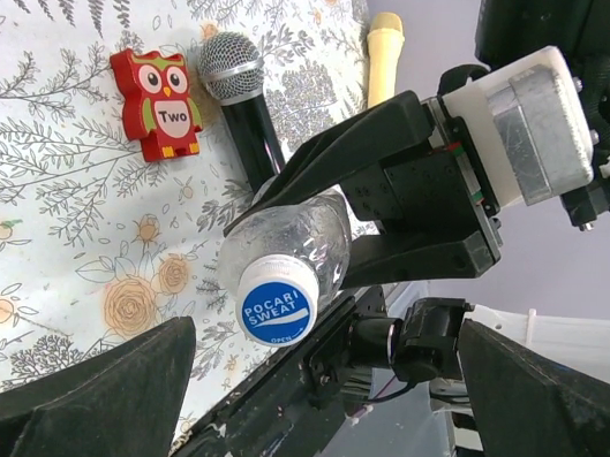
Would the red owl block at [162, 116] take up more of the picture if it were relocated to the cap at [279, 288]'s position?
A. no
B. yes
B.
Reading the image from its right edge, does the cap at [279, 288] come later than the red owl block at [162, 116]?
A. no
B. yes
A.
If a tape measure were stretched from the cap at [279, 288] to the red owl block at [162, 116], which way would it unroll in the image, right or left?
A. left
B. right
A.
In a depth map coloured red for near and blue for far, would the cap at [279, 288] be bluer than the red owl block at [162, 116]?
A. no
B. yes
A.
